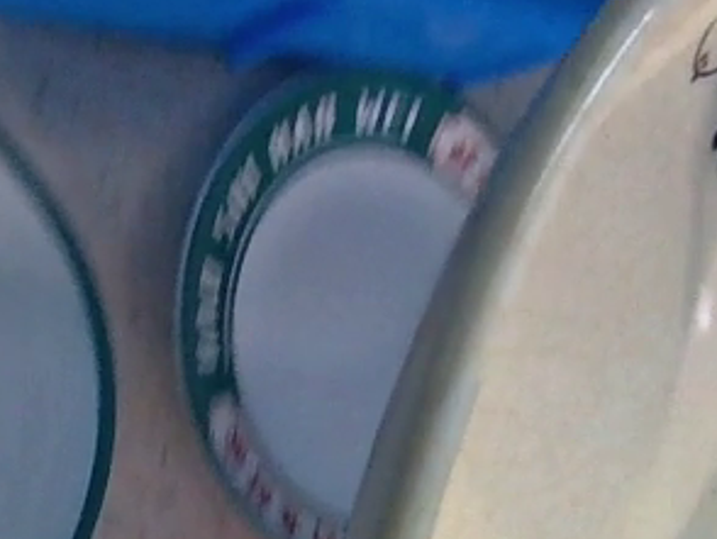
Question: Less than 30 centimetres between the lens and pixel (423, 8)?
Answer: Yes

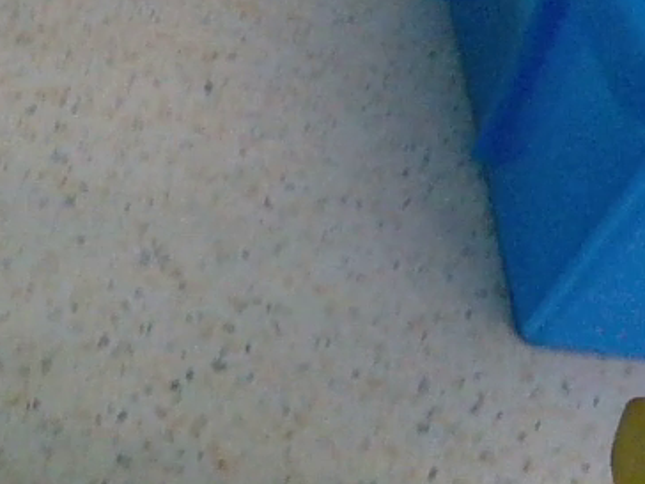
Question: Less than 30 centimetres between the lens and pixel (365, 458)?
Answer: Yes

